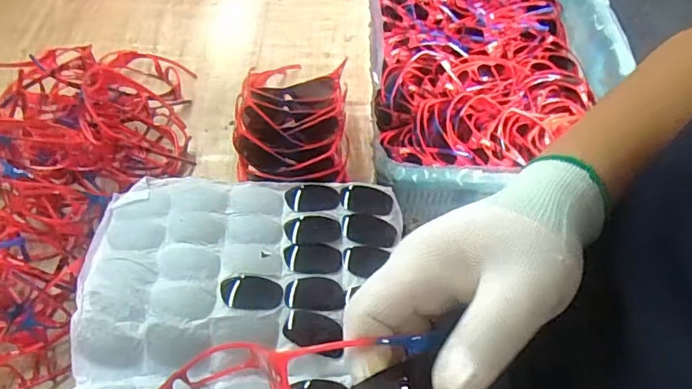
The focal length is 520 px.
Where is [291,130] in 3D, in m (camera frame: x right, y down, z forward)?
(-0.067, -0.080, 0.642)

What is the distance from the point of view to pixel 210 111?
0.758 metres

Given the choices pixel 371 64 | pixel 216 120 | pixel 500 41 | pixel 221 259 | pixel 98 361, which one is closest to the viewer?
pixel 98 361

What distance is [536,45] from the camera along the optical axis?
1.080 metres

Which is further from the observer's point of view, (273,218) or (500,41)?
(500,41)

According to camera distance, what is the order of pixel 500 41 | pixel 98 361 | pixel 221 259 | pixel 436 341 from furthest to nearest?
pixel 500 41, pixel 221 259, pixel 98 361, pixel 436 341

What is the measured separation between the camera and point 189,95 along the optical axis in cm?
76.9

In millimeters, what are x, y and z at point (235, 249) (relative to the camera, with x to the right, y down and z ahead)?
(-106, 53, 501)

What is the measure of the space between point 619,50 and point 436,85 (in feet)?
1.133

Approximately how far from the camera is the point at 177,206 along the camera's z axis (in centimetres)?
51.7

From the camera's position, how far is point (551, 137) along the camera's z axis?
2.903 feet

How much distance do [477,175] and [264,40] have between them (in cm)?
40.7

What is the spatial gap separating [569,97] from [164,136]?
0.723 m

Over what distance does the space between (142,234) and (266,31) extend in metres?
0.484

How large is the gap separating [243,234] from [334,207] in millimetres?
96

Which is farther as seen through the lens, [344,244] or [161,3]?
[161,3]

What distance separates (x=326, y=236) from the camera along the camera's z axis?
0.515 m

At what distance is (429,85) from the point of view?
3.109ft

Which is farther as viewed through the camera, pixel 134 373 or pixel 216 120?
pixel 216 120

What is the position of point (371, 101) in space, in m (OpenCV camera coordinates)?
(0.038, -0.142, 0.789)

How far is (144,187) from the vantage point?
534 millimetres

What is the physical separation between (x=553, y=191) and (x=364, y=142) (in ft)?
1.596

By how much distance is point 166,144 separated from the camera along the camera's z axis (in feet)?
2.359
